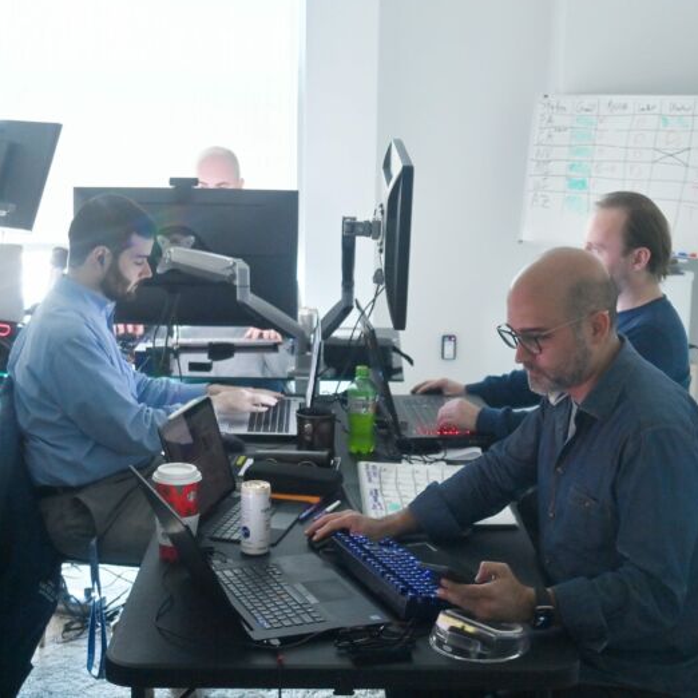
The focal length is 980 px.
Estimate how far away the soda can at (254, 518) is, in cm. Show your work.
Opposite edges: (254, 479), (254, 555)
True size ≈ 12.6 cm
Size in pixels = 555 - 479 = 76 px
Depth = focal length × true size / size in pixels = 980 × 12.6 / 76 = 162.5 cm
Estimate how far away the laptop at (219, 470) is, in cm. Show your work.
Opposite edges: (179, 409), (274, 542)
True size ≈ 30.5 cm
Size in pixels = √((274 - 179)² + (542 - 409)²) = 163 px
Depth = focal length × true size / size in pixels = 980 × 30.5 / 163 = 183.4 cm
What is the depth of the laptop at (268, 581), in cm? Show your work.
Opposite edges: (159, 516), (391, 622)
True size ≈ 38.0 cm
Size in pixels = √((391 - 159)² + (622 - 516)²) = 255 px
Depth = focal length × true size / size in pixels = 980 × 38.0 / 255 = 146.0 cm
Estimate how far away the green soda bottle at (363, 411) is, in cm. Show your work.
Opposite edges: (361, 365), (361, 457)
True size ≈ 21.0 cm
Size in pixels = 457 - 365 = 92 px
Depth = focal length × true size / size in pixels = 980 × 21.0 / 92 = 223.7 cm
